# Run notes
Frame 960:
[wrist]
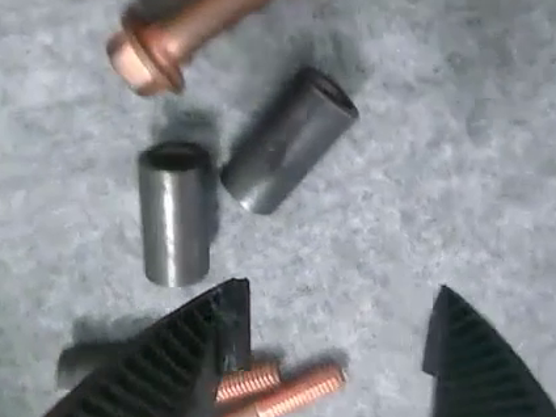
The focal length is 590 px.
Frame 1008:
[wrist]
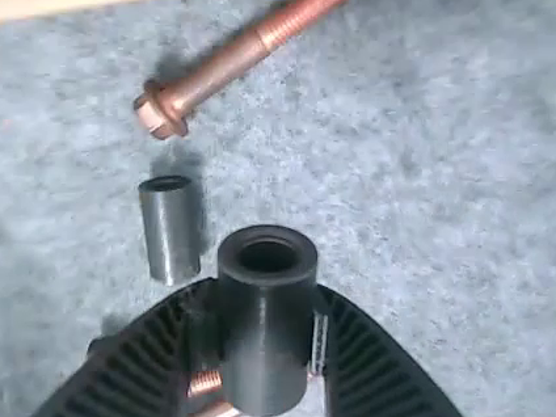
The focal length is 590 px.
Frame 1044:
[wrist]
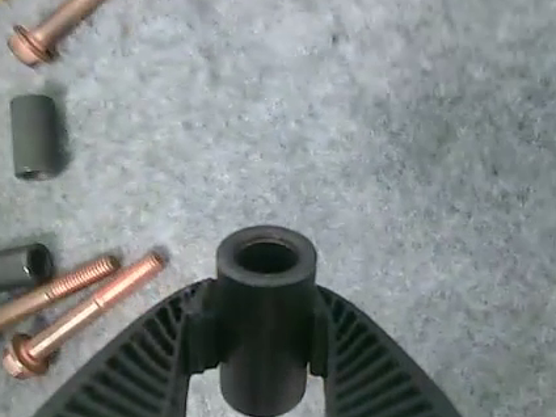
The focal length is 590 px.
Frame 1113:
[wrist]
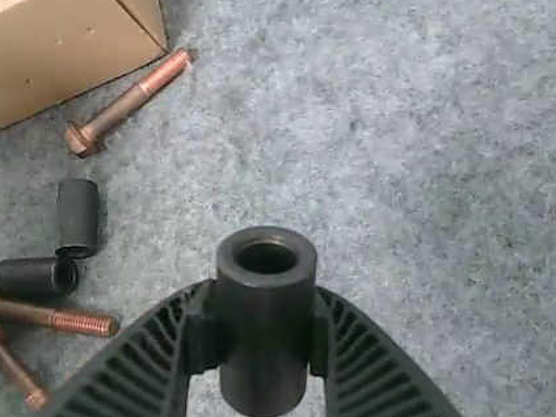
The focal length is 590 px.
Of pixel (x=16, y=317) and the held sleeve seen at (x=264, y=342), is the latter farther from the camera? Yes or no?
no

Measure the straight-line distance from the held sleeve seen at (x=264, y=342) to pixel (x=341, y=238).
0.130 meters

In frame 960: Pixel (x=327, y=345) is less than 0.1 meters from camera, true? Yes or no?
no

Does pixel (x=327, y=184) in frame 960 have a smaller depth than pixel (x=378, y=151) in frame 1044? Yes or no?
yes

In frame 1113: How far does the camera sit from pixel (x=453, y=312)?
0.219 meters

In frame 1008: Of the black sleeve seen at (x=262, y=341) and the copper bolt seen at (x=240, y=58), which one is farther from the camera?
the copper bolt

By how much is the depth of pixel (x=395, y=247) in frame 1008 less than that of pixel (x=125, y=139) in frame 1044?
0.042 meters

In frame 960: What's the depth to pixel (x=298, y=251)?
0.172 meters

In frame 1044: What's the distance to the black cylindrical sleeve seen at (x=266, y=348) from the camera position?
0.117 meters

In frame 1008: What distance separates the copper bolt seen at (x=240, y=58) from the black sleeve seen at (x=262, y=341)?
0.098 meters

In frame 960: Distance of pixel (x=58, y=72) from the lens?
0.145 meters

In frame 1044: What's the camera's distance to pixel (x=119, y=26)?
0.262 meters

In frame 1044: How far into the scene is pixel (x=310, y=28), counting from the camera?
0.240 meters

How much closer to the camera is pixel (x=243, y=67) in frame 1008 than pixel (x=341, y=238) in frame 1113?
0.059 meters

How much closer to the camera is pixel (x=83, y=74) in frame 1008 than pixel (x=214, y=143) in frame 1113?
0.082 meters

